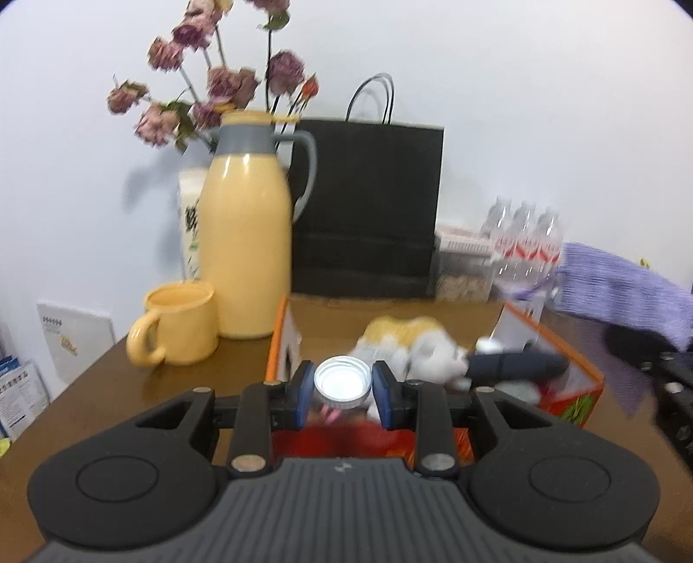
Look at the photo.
Question: Camera-to-point <323, 127> range? [inches] Round it. Reply in plain English.
Answer: Around 19 inches.

Question: What's the length of the vector from point <173, 147> to point <323, 127>? [inches] Round it. Reply in plain English.
Answer: roughly 14 inches

Question: Which is farther from the spot the photo was taken from, point <604, 390> or point <185, 512>? Reply in plain English.
Answer: Point <604, 390> is further.

